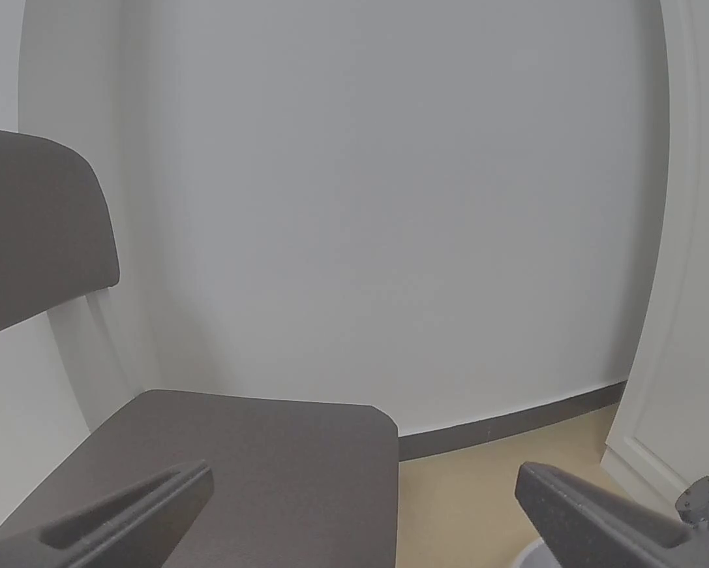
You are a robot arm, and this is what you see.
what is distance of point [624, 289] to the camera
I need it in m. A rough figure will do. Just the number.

0.82

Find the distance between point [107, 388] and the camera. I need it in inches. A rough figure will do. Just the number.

16

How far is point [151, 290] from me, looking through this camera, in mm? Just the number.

622

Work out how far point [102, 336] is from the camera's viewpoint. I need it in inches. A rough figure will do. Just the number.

16

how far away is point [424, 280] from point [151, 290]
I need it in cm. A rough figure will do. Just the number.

57

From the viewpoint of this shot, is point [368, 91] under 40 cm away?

No.

